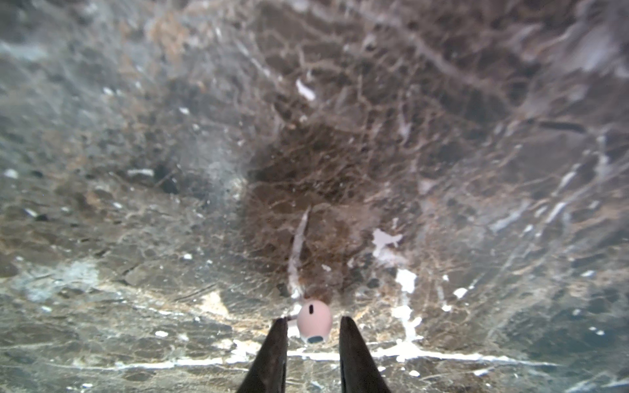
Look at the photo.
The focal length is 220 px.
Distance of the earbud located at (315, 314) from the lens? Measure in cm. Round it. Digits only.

9

